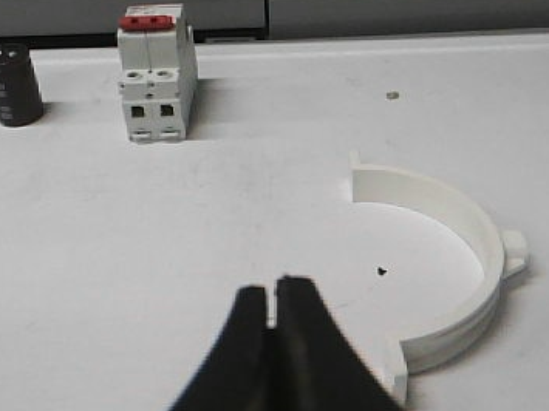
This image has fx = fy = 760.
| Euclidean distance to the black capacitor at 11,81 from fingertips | 39.6 centimetres. |
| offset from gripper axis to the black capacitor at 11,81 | Left by 16.4 centimetres; down by 6.4 centimetres. |
